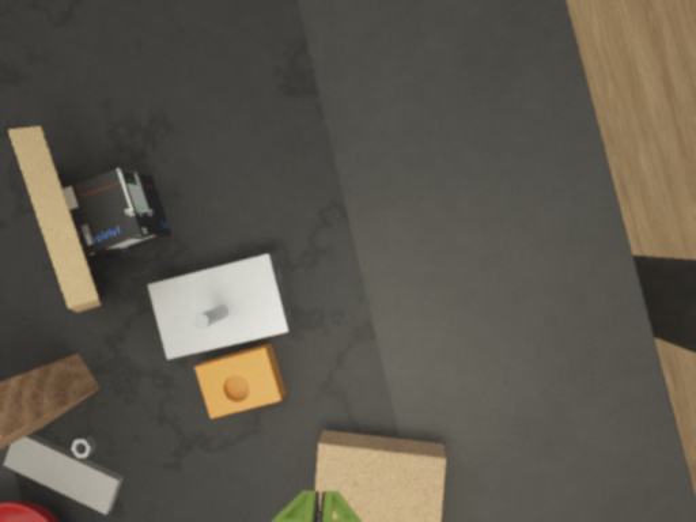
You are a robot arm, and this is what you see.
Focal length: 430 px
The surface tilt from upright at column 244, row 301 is 90°.
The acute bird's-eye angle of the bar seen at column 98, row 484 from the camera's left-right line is 22°.
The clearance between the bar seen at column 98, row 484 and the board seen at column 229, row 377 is 11.2 centimeters.
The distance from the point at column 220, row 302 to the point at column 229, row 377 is 6.4 centimeters.
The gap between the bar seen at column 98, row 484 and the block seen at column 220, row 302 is 12.9 centimeters.
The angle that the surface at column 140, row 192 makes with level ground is 90°.
